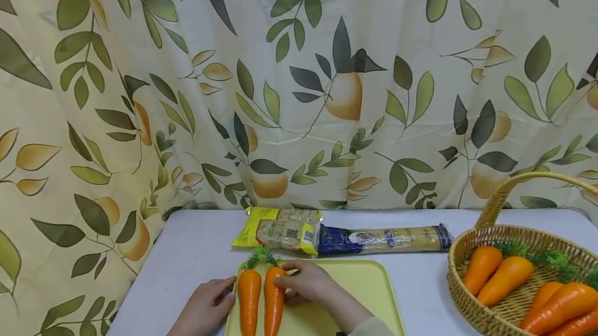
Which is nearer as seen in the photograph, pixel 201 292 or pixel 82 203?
pixel 82 203

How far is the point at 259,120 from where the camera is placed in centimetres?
70.4

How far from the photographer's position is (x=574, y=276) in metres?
0.64

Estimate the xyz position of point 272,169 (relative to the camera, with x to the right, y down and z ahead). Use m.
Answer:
(-0.063, 0.003, 0.769)

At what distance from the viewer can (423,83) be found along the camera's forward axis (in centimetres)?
65.0

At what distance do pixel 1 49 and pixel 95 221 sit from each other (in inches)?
13.18

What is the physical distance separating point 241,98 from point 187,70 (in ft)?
0.42

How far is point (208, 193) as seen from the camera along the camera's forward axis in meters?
0.89

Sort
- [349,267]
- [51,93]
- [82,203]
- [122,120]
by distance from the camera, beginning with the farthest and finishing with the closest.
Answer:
[349,267]
[122,120]
[82,203]
[51,93]

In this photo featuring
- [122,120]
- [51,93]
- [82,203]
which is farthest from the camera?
[122,120]

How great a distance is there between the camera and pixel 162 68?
0.64 meters

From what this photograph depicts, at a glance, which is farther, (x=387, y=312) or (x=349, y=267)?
(x=349, y=267)

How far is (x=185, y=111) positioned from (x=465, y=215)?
0.70 meters

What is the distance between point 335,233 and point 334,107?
0.31 metres

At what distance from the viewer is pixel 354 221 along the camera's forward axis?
81.2 centimetres

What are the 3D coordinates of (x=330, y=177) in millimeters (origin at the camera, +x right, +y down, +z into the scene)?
(75, 25, 802)

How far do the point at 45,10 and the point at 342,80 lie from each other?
0.51 metres

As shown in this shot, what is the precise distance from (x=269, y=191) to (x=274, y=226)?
0.11 meters

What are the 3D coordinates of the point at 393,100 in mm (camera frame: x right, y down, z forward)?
(185, -149, 663)

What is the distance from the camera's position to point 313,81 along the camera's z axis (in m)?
0.65

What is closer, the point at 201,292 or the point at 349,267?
the point at 201,292

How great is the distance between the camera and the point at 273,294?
24.52 inches

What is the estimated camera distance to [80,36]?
1.556 ft
